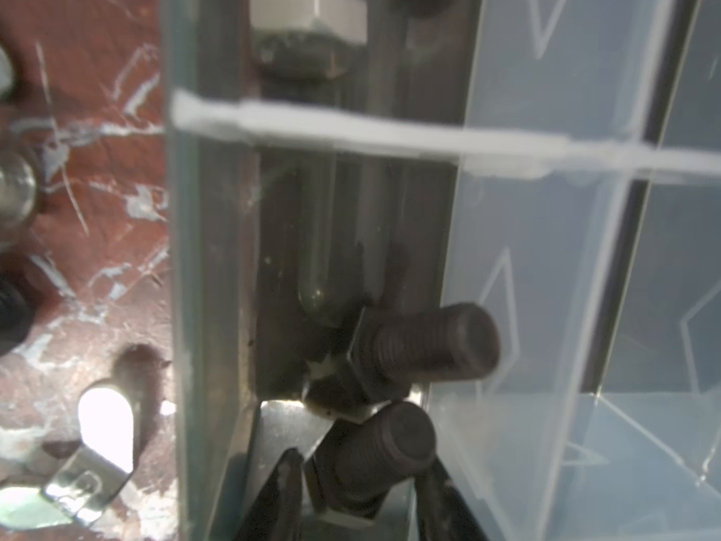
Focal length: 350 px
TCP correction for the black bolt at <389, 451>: right 1 cm and up 2 cm
